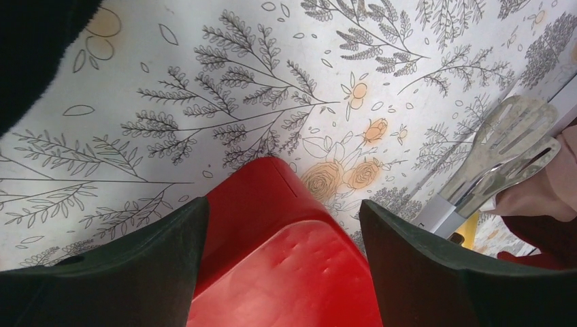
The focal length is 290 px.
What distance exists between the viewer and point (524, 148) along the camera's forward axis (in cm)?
23.7

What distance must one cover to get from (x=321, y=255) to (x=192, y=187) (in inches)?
3.28

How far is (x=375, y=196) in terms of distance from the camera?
257mm

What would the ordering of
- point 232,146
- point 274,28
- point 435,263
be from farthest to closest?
point 232,146 → point 274,28 → point 435,263

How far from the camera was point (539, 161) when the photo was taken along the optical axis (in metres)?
0.274

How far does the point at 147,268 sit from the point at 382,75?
0.550ft

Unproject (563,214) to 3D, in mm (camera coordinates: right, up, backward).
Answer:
(292, -51, -310)

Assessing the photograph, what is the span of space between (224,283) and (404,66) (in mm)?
168

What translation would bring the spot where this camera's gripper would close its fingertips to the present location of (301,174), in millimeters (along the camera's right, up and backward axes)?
(10, 14, -54)

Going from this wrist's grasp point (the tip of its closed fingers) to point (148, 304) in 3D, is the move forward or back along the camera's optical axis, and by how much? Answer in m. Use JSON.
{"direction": "back", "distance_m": 0.067}

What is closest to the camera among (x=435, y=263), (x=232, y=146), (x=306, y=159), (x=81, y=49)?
(x=435, y=263)

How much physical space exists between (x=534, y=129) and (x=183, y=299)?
0.925 feet

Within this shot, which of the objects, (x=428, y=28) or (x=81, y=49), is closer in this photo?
(x=81, y=49)

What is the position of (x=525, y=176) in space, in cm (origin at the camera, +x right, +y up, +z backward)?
(22.8, -0.9, -28.0)

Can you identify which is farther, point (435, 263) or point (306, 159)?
point (306, 159)

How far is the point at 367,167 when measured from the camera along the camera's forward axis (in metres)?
0.230

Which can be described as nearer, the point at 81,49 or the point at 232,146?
the point at 81,49

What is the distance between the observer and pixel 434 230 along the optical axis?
262 millimetres

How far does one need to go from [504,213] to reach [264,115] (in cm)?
34.0

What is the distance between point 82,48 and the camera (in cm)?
11.4

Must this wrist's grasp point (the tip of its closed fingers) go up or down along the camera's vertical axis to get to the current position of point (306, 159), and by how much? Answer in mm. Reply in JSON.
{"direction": "up", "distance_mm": 23}

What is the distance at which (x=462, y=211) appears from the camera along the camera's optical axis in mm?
283

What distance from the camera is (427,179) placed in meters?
0.279

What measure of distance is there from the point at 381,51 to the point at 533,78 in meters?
0.187

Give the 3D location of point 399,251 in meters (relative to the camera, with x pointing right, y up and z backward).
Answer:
(0.036, -0.028, -0.095)

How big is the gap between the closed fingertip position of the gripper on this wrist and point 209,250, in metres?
0.043

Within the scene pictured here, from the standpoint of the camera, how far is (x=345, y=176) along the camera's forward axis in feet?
0.735
